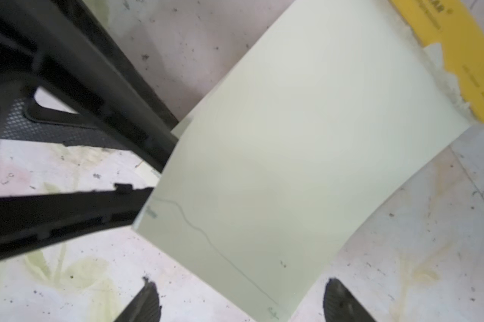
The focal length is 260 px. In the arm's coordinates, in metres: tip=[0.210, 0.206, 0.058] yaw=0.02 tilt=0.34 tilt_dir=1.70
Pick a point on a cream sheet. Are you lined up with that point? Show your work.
Cream sheet: pixel (329, 115)
Where the gripper would land: (244, 238)
Gap right in the image ≈ 0.040 m
Gap up in the image ≈ 0.063 m
Image right, in the arm's axes = (cos(yaw), sin(yaw)) = (cos(0.02), sin(0.02)) = (1.000, 0.020)
Image up, in the arm's axes = (-sin(yaw), cos(yaw)) = (-0.020, 1.000)
Move = gap right × image right + gap up × image up = 0.040 × (1.000, 0.020) + 0.063 × (-0.020, 1.000) = (0.039, 0.064) m
New position = tip + move = (0.210, 0.206) + (0.039, 0.064) = (0.249, 0.270) m
Length of the move = √(0.039² + 0.064²) = 0.075 m
Lined up (within 0.02 m)? 0.075 ≥ 0.02, so no
